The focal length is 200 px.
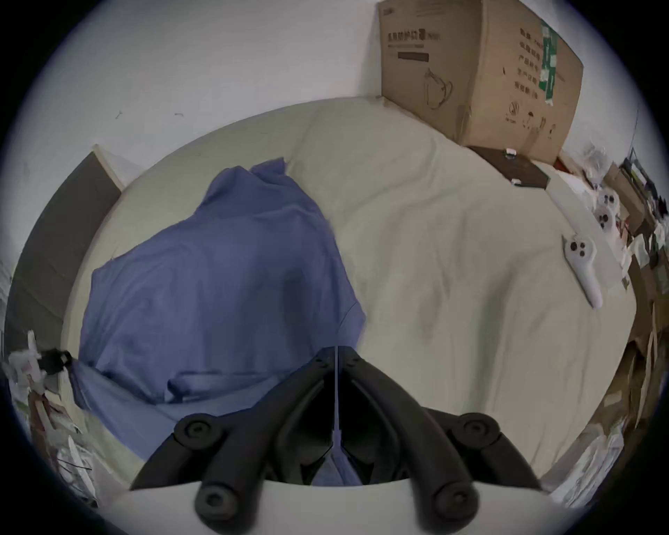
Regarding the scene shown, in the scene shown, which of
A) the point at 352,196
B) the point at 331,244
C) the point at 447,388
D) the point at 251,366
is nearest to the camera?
the point at 447,388

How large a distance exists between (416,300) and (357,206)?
14.2 centimetres

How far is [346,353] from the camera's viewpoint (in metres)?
0.097

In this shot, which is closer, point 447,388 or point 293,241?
point 447,388

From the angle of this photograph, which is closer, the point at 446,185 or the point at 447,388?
the point at 447,388

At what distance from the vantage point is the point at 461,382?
13.0cm

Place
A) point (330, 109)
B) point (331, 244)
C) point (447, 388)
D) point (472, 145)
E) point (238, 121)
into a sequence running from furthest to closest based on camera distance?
point (238, 121), point (330, 109), point (472, 145), point (331, 244), point (447, 388)

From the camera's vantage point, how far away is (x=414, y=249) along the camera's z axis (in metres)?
0.206

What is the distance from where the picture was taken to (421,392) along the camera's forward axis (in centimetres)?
13.3

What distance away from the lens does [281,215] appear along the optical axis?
23.3 centimetres

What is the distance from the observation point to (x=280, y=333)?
6.87 inches

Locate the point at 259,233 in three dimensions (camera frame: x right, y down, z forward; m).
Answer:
(-0.089, -0.041, 0.222)

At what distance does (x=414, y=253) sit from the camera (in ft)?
0.667

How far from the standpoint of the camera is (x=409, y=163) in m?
0.299

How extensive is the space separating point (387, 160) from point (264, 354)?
1.127 ft

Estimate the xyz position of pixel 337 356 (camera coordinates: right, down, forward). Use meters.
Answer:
(0.002, 0.045, 0.095)

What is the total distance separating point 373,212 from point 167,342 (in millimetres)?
303

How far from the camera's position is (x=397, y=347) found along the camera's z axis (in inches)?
6.14

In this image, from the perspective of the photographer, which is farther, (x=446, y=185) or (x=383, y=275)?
(x=446, y=185)

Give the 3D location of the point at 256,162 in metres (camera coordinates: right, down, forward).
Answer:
(-0.163, -0.221, 0.356)

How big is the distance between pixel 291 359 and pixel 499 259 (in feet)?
0.839

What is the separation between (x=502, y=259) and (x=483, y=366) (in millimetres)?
132

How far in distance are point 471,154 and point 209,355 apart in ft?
1.898
